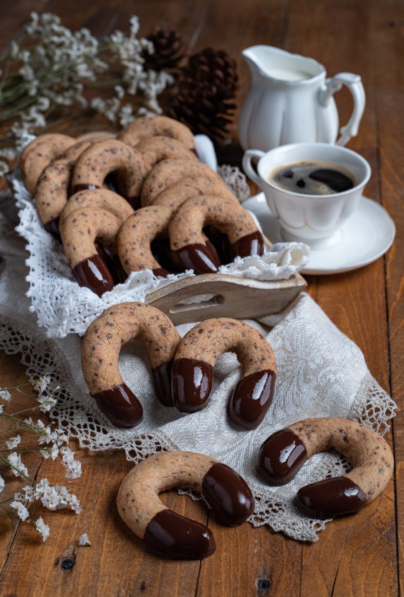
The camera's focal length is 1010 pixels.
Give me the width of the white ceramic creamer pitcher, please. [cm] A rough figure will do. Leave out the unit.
11

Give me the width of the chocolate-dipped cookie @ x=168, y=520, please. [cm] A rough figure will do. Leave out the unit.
7

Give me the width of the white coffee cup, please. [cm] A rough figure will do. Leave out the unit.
9

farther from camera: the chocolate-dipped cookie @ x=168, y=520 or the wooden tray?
wooden tray

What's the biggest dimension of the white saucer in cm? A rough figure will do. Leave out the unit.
13

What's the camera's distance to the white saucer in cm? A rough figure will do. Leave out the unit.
85

